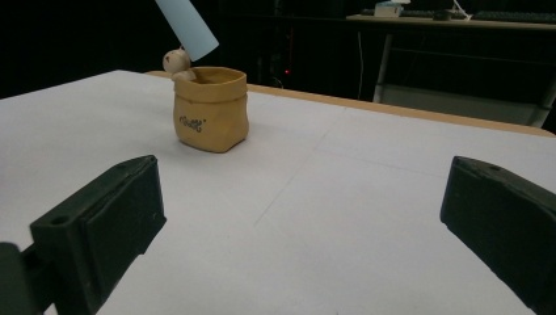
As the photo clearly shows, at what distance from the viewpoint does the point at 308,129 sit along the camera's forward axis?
369 millimetres

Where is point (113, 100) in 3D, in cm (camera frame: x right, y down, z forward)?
(-26.5, -9.2, 45.9)

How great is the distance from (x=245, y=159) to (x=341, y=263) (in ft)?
0.499

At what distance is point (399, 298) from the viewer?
16.4 centimetres

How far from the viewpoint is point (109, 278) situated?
0.207ft

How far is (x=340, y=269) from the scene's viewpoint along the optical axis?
182 mm

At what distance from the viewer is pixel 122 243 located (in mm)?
67

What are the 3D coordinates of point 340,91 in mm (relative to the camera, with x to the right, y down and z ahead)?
(385, -405, 1748)

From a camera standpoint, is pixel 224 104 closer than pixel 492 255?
No

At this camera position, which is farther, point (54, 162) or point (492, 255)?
point (54, 162)

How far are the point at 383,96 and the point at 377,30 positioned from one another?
681 millimetres

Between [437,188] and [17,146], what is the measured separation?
1.469ft

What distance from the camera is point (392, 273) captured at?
0.179 m

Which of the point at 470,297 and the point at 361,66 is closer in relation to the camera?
the point at 470,297

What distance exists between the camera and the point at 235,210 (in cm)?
23.0

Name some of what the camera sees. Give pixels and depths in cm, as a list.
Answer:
- brush handle (186, 25): 25.3 cm
- pot (210, 109): 28.5 cm

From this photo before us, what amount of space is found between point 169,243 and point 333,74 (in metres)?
1.619

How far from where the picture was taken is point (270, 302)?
0.162m
